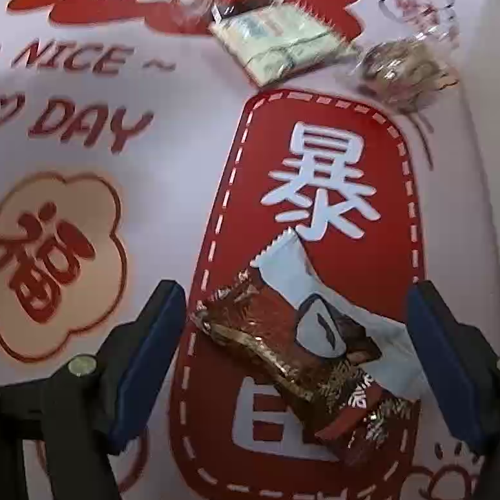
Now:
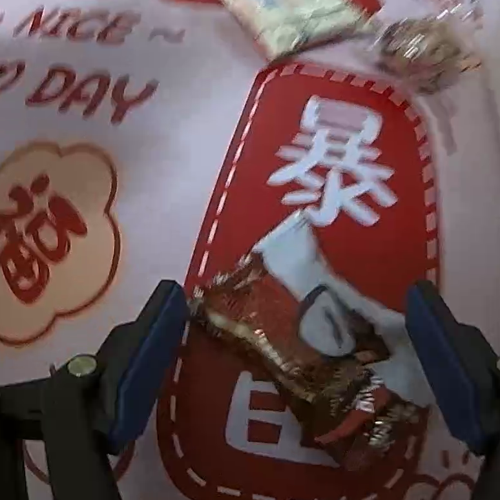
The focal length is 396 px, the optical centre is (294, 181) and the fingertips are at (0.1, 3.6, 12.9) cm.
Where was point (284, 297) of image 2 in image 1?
[281, 308]
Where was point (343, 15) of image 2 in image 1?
[325, 41]
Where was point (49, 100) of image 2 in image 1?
[50, 131]
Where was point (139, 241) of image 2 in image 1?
[145, 261]
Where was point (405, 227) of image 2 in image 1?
[388, 241]
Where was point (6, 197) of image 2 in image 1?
[15, 224]
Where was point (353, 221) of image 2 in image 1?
[341, 235]
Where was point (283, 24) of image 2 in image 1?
[270, 53]
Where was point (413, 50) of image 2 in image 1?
[392, 73]
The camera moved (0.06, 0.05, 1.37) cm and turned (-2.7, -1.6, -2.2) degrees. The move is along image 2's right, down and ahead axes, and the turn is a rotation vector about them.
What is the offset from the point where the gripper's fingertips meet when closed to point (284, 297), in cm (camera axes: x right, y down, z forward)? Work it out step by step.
Same point in image 1: (281, 308)
Lens distortion: too large to triangulate
Estimated depth: about 12.4 cm
Right of the camera = (x - centre x) * depth / focal length = (284 - 294) * 12.4 / 396 = -0.3 cm
Down from the camera = (y - centre y) * depth / focal length = (297 - 181) * 12.4 / 396 = 3.6 cm
From the fingertips = (right, down, depth) - fingertips = (-0.3, 3.6, 12.4) - (0.1, 3.6, 12.9) = (-0.4, 0.0, -0.5) cm
Between the fingers? yes
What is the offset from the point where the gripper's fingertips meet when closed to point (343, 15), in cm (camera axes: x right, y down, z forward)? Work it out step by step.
Same point in image 1: (325, 41)
Lens distortion: too large to triangulate
Estimated depth: about 22.2 cm
Right of the camera: about 2.9 cm
Down from the camera: about -10.0 cm
From the fingertips = (right, down, depth) - fingertips = (2.9, -10.0, 22.2) - (0.1, 3.6, 12.9) = (2.8, -13.6, 9.3) cm
Between the fingers? no
